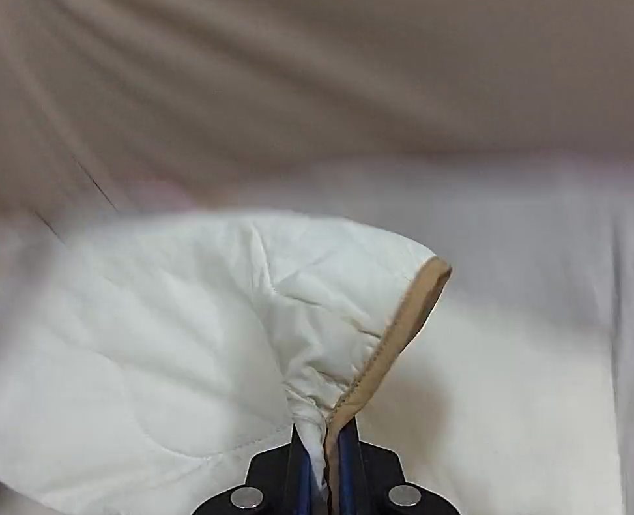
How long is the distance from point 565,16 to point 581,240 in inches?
10.01

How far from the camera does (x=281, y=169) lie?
575 mm

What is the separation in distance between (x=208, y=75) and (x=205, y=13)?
90 millimetres

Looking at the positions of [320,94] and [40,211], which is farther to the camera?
[40,211]

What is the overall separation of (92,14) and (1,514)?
0.627 metres

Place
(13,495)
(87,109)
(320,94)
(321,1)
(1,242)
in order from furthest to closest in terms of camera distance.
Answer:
(1,242), (87,109), (320,94), (321,1), (13,495)

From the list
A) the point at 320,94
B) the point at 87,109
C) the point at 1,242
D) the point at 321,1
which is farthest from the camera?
the point at 1,242

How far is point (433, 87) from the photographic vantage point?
0.439m

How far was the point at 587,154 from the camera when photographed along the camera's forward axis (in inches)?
16.61

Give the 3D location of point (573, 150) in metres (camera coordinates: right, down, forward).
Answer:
(0.318, -0.147, 0.428)

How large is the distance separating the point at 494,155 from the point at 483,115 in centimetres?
5.8

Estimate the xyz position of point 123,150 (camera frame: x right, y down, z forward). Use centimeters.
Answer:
(-32.9, -19.5, 62.9)

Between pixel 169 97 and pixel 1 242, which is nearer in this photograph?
pixel 169 97

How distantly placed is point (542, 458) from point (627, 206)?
0.301 meters

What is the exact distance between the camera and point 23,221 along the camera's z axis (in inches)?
31.00

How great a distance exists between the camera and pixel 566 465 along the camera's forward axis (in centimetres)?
19.2

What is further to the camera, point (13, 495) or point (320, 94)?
point (320, 94)

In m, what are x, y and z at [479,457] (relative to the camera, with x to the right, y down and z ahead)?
(0.105, 0.124, 0.221)

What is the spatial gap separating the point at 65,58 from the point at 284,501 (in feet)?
2.350

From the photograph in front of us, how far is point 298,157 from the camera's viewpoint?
55.6 cm

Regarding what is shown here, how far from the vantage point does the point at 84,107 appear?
58.5cm

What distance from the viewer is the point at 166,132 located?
0.578 meters

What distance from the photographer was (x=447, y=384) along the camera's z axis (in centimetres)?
27.8
